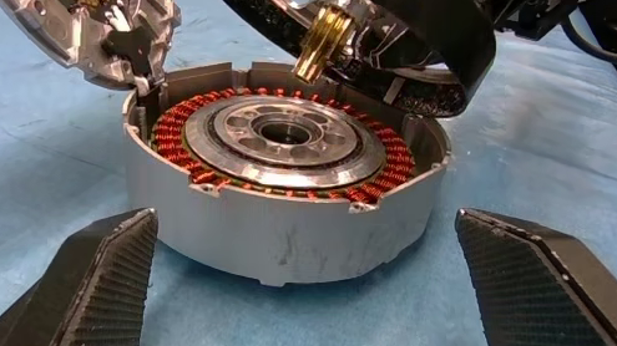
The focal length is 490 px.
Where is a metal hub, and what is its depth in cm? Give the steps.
Position in the image: (264, 140)
Edge pixels: (184, 134), (384, 150)
Apparent span = √((384 − 184)² + (150 − 134)²) = 201 px
True span ≈ 6.0 cm
Distance = focal length × true span / apparent span = 490 × 6.0 / 201 = 14.6 cm
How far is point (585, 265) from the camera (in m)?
0.070
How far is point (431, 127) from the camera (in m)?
0.151
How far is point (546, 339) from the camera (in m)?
0.071
